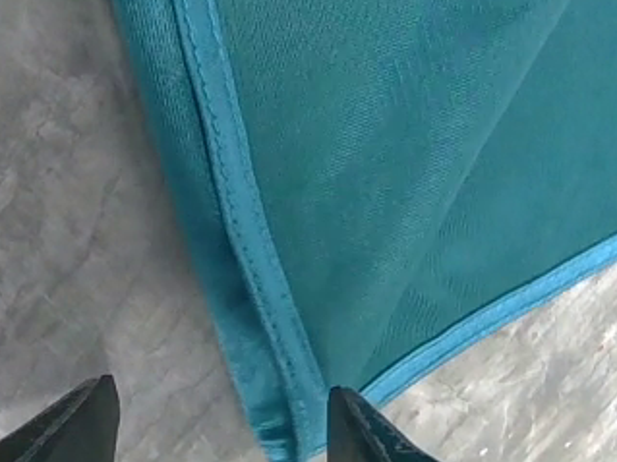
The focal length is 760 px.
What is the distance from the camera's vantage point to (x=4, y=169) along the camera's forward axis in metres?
0.126

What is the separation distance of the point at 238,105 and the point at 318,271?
0.140 feet

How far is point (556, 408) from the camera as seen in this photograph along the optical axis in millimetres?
253

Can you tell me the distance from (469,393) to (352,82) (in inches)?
4.39

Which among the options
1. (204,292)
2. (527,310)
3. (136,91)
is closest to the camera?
(136,91)

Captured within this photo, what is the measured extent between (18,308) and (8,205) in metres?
0.021

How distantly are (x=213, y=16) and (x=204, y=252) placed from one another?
4.5 centimetres

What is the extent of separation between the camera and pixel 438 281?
0.618 ft

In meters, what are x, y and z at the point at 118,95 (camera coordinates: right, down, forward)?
(-0.033, -0.023, 0.132)

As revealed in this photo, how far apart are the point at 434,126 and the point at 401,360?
60 mm

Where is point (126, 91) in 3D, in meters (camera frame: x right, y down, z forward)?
(-0.031, -0.024, 0.132)

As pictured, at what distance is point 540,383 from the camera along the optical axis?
9.46 inches

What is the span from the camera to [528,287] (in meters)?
0.208

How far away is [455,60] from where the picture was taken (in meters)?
0.164

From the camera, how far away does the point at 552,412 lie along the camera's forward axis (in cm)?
25.2

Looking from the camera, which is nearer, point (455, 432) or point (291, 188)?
point (291, 188)

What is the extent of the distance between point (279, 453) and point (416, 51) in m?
0.096

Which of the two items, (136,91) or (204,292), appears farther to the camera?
(204,292)

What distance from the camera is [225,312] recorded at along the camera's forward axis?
157 millimetres

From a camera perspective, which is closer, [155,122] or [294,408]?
[155,122]

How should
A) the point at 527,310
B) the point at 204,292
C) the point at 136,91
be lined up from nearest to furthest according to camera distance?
the point at 136,91 → the point at 204,292 → the point at 527,310

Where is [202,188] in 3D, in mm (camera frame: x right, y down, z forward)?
(-20, -8, 142)

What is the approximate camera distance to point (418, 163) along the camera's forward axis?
16.9 centimetres
